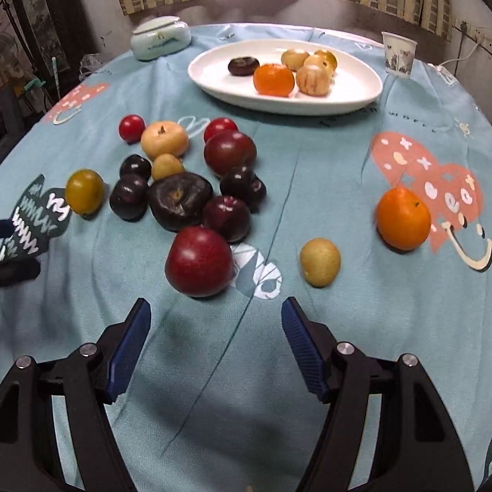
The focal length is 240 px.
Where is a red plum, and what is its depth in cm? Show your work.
Pixel: (199, 260)
Opposite edges: (189, 296), (213, 230)
Span in pixels = √((213 - 189)² + (296 - 230)²) = 70 px
Real span ≈ 3.8 cm
Depth = focal length · real span / span in pixels = 240 · 3.8 / 70 = 13.0 cm
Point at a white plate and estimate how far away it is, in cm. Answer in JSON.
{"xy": [356, 91], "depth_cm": 22.1}
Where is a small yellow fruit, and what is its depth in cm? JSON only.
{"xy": [320, 262], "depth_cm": 12.5}
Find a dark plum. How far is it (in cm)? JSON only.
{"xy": [243, 66], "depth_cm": 25.5}
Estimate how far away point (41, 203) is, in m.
0.214
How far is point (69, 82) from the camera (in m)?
1.127
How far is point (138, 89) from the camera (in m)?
0.310
